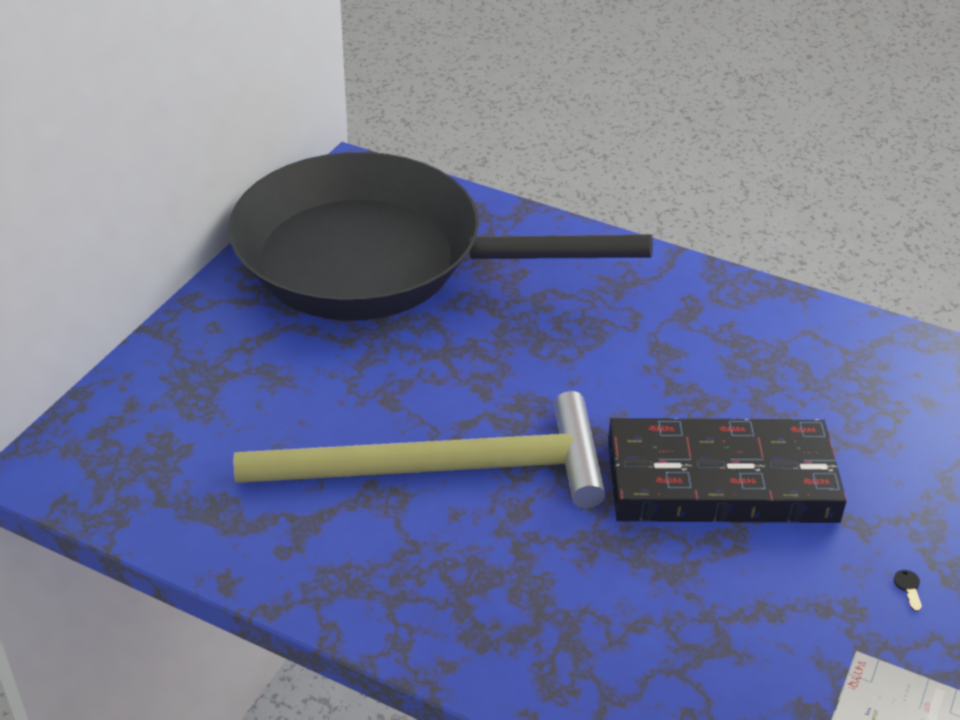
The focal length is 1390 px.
The camera sees the key at <908, 586> at a depth of 1.07 meters.
The distance between the lens and the box at <724, 470> is 1.12 meters.
The range offset of the spot at <705, 107> beyond the hammer at <446, 456> is 1.77 meters.
Measured from the camera, the farther of the spot at <389, 412> and the pan at <378, 235> is the pan at <378, 235>.
Measured from the camera, the spot at <83, 692> is 1.41 meters away.
